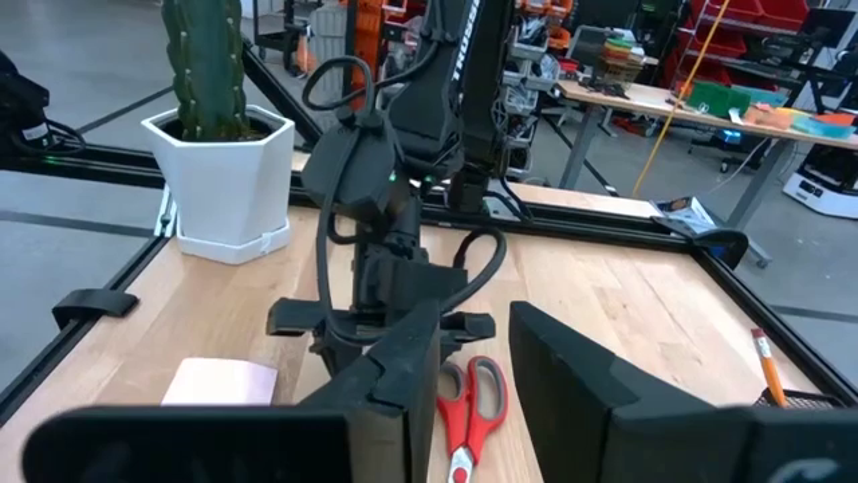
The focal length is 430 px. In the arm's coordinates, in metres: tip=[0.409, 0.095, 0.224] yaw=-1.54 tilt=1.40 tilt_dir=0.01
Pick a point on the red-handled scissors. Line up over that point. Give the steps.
Red-handled scissors: at (469, 423)
Going straight down, the gripper lands: below the image
Error right in the image ≈ 0.050 m
Error up in the image ≈ 0.142 m
Image right, in the arm's axes = (cos(yaw), sin(yaw)) = (cos(-1.54), sin(-1.54)) = (0.031, -1.000)
Image up, in the arm's axes = (-sin(yaw), cos(yaw)) = (1.000, 0.031)
Move = error right · image right + error up · image up = 0.050 · (0.031, -1.000) + 0.142 · (1.000, 0.031) = (0.144, -0.046) m
New position = tip + move = (0.409, 0.095) + (0.144, -0.046) = (0.553, 0.049) m
Length of the move = √(0.144² + (-0.046)²) = 0.151 m
Lined up to begin with (within 0.02 m)? 0.151 ≥ 0.02, so no
